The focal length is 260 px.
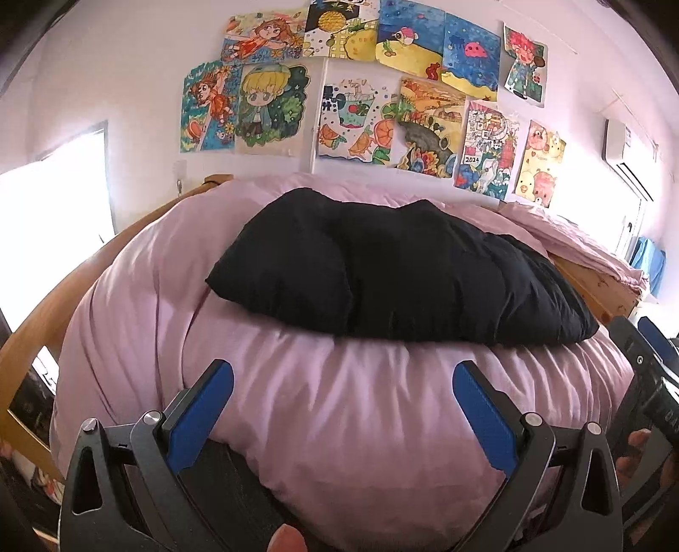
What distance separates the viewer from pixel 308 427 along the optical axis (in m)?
0.18

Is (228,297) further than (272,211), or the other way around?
(272,211)

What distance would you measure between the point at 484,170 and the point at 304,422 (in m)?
1.05

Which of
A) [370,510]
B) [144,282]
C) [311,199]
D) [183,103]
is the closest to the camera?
[370,510]

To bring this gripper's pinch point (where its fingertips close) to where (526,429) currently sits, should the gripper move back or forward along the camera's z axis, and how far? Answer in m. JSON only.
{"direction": "back", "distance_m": 0.073}

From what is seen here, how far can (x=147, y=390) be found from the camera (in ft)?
0.57

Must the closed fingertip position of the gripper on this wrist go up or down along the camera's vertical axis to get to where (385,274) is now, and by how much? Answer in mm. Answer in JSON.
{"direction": "up", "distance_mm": 46}

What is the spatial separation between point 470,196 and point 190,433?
108.1 centimetres

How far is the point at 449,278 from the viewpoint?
22.9cm

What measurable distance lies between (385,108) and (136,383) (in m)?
0.95

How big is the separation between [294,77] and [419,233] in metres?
0.79

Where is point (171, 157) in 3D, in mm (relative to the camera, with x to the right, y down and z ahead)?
(-646, -493, 754)

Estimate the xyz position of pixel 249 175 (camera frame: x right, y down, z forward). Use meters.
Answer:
(-0.323, -0.395, 0.829)

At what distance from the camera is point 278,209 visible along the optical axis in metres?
0.27

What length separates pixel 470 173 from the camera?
846mm

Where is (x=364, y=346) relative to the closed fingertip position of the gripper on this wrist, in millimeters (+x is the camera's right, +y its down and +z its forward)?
(23, 21, 107)

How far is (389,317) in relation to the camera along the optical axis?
22.7cm

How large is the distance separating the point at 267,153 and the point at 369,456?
899mm

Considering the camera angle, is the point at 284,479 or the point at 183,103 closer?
the point at 284,479

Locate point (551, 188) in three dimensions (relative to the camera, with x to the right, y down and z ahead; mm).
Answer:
(990, -460, 855)

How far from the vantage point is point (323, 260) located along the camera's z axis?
0.23 meters

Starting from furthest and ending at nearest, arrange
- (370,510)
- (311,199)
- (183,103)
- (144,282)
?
(183,103)
(311,199)
(144,282)
(370,510)

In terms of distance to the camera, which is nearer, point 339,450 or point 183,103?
point 339,450

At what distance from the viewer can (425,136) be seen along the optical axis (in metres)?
0.78

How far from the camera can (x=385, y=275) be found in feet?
0.74

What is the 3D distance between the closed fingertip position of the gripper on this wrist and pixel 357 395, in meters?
0.09

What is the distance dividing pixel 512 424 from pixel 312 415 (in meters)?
0.15
